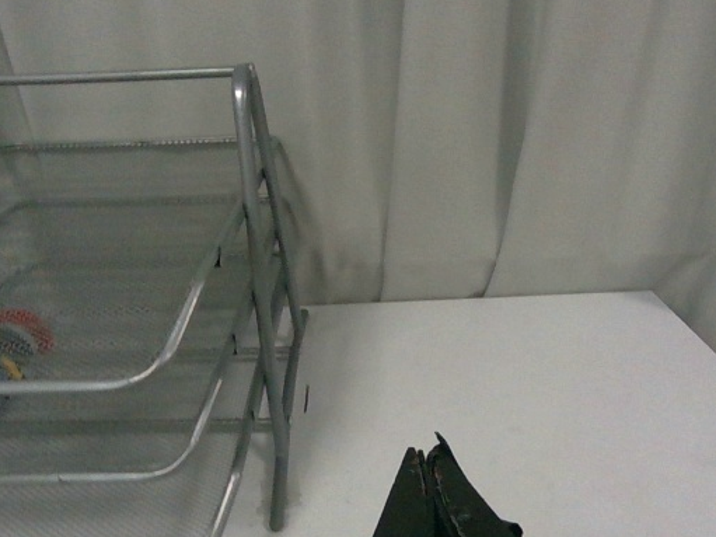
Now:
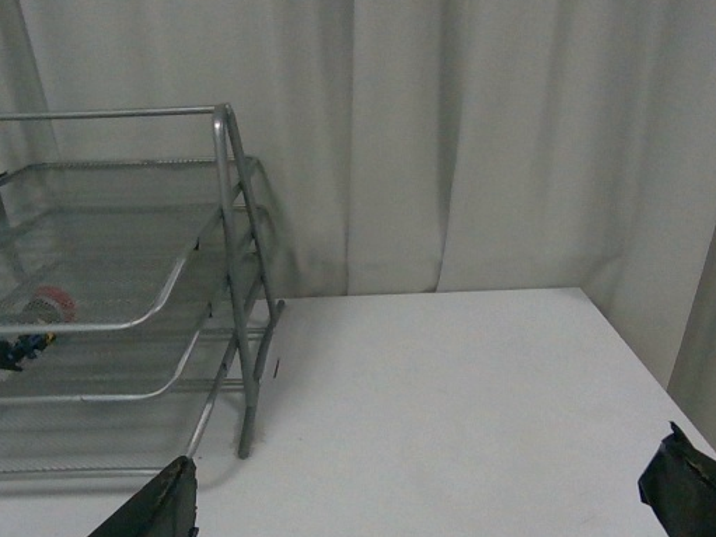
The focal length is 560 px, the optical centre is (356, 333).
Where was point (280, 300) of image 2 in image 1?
[303, 309]
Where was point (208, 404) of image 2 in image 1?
[233, 474]
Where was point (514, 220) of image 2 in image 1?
[586, 213]
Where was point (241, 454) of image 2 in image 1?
[273, 526]
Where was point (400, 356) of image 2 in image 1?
[456, 382]
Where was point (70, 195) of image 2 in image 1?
[48, 184]
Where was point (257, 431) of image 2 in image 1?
[290, 490]
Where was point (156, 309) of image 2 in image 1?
[165, 357]
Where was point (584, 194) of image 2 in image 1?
[671, 181]
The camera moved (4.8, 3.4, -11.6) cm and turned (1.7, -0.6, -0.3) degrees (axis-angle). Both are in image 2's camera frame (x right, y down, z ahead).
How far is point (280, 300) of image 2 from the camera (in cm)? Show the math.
Match in image 1: (303, 309)
Lens distortion: small
With the camera's turn undone = (303, 309) rotated by (-1.7, 0.6, 0.3) degrees = (309, 325)
Shift in x = 309 - 280 = 29 px
Pixels from centre = 309 - 356 = -47 px
Depth = (focal length * move right - pixels from centre * move ahead) / shift = (560 * 4.8 - (-47) * (-11.6)) / 29 = (2688 - 545.2) / 29 = 2142.8 / 29 = 73.9 cm
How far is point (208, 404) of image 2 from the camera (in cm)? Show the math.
Match in image 1: (233, 474)
Lens distortion: small
With the camera's turn undone = (233, 474) rotated by (-1.7, 0.6, 0.3) degrees = (237, 491)
Shift in y = 491 - 404 = 87 px
Pixels from centre = 491 - 333 = 158 px
Depth = (focal length * move down - pixels from centre * move ahead) / shift = (560 * 3.4 - 158 * (-11.6)) / 87 = (1904 - (-1832.8)) / 87 = 3736.8 / 87 = 43.0 cm
